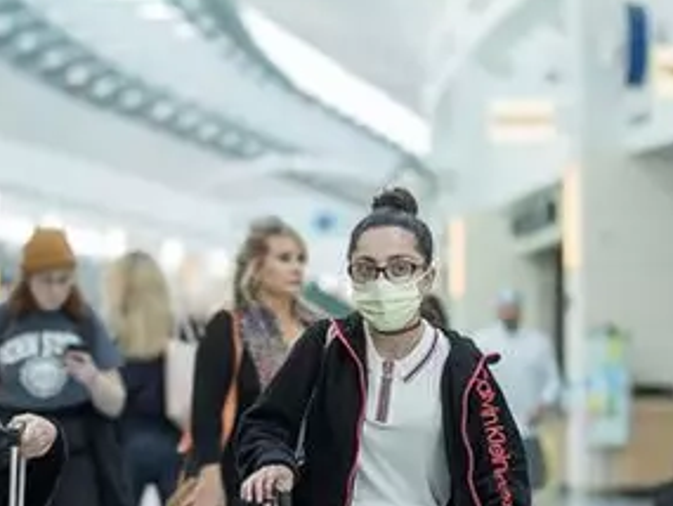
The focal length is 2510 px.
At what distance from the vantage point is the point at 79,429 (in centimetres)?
841

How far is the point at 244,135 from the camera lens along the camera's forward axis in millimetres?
55834

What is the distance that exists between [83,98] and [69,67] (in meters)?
3.66

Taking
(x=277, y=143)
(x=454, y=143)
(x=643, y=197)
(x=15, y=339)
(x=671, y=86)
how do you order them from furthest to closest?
(x=277, y=143), (x=454, y=143), (x=643, y=197), (x=671, y=86), (x=15, y=339)

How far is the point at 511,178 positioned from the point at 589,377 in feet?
28.0

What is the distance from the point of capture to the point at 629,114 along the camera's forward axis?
24787 mm

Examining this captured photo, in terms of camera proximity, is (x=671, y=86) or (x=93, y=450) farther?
(x=671, y=86)

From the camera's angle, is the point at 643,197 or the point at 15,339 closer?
the point at 15,339

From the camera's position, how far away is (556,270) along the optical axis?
112 ft

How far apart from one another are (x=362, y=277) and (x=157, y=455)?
17.0 ft

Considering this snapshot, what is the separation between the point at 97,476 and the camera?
8.47 meters

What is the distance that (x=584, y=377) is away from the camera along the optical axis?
24269 mm

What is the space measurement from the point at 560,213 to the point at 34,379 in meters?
20.6

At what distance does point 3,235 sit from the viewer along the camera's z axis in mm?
53470

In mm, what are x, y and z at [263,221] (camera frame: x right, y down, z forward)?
(-218, -95, 7508)

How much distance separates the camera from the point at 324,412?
4721 mm

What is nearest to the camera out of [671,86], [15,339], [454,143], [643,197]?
[15,339]

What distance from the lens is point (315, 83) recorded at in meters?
46.7

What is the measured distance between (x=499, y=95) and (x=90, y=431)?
1024 inches

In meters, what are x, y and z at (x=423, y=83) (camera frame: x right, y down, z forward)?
(1.60, -3.09, 46.28)

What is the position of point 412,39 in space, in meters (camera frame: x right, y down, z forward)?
(1.24, -3.49, 41.35)

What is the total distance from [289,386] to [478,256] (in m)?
29.7
